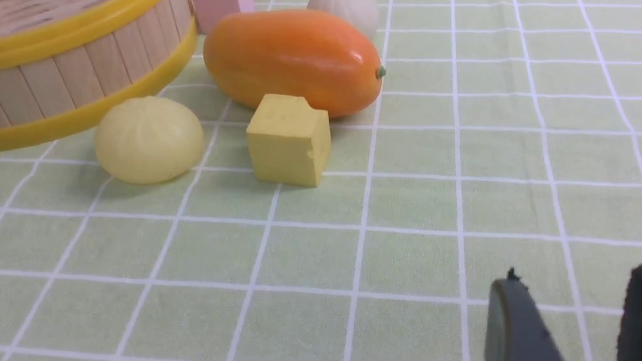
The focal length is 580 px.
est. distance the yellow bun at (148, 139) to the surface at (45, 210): 0.072 m
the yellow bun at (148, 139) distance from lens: 0.310 m
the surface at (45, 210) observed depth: 0.326 m
